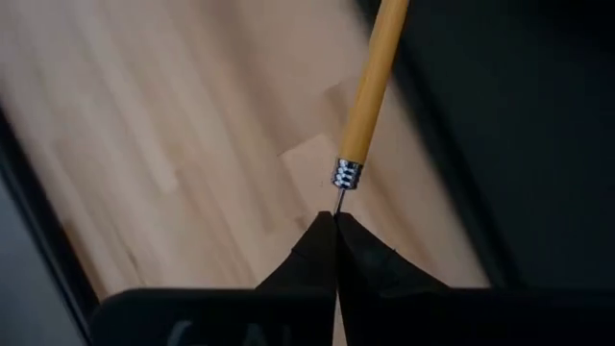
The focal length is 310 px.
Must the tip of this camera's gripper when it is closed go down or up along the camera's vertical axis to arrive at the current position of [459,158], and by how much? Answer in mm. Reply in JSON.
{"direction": "up", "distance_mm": 31}

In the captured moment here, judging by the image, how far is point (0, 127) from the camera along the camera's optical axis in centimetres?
32.9

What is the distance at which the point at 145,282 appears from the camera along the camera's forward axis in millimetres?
302

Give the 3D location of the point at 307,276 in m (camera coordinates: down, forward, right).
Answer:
(0.020, 0.063, -0.001)

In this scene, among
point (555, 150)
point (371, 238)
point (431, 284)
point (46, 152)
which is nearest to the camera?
point (431, 284)

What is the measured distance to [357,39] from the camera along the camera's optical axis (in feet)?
0.715

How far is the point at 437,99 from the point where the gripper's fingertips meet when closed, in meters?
0.141

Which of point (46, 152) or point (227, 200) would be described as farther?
point (46, 152)

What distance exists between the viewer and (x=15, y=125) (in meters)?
0.327

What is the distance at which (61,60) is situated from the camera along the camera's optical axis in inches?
11.78

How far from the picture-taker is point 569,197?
19.3 cm

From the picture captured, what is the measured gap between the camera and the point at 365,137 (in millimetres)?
102

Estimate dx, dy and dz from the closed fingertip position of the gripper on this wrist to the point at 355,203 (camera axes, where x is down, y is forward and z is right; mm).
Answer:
(1, 124, 24)

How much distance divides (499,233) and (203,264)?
0.784ft

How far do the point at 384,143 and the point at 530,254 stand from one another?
12.0cm

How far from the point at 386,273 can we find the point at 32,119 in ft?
1.329

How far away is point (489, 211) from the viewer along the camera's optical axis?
8.17 inches

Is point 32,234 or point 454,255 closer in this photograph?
point 454,255

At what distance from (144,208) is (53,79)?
161 millimetres

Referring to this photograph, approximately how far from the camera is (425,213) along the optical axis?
0.220 metres

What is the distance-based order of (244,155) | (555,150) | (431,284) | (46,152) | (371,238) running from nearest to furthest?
1. (431,284)
2. (371,238)
3. (555,150)
4. (244,155)
5. (46,152)

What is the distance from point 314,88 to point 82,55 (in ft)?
0.763

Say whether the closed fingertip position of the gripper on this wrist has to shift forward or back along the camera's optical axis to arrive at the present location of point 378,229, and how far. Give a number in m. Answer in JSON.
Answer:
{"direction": "forward", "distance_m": 0.121}

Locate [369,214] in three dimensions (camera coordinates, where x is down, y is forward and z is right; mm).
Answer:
(29, 232, 44)

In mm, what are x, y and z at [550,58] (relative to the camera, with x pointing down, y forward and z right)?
(-72, 187, 146)

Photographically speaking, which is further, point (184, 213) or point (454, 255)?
point (184, 213)

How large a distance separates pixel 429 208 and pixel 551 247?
0.079m
